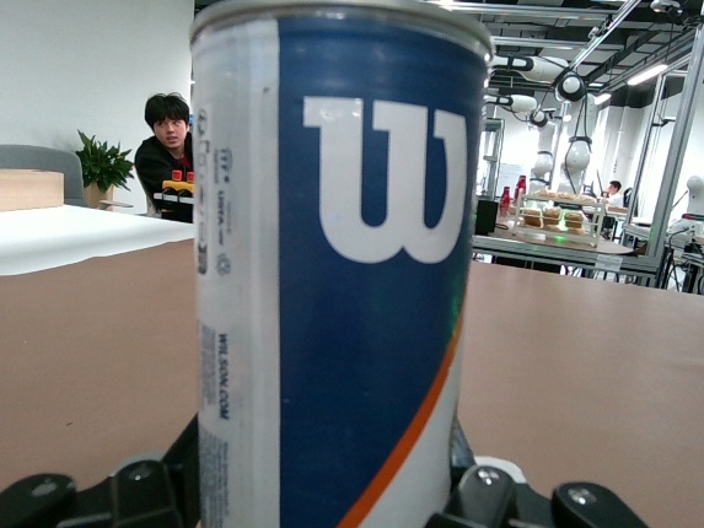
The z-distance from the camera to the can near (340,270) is 7.9 cm.
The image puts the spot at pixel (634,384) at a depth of 48.3 cm.
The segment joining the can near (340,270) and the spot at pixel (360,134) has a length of 2.2 cm.
